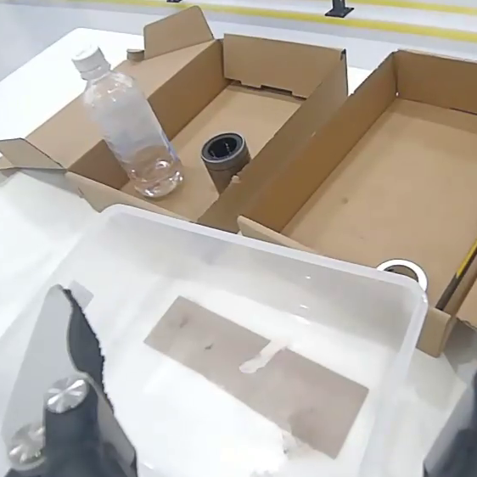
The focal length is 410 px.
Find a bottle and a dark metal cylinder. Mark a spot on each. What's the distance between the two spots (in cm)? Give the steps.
Bottle: at (116, 106), depth ~ 41.6 cm
Dark metal cylinder: at (226, 155), depth ~ 46.7 cm
Difference in the image plane ~ 11.4 cm
Depth difference = 46.7 - 41.6 = 5.1 cm
Total distance = sqrt(difference in the image plane**2 + depth difference**2) = sqrt(11.4**2 + 5.1**2) = 12.5 cm
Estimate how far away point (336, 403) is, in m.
0.332
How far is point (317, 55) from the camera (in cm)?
52.7
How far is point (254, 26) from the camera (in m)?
2.548
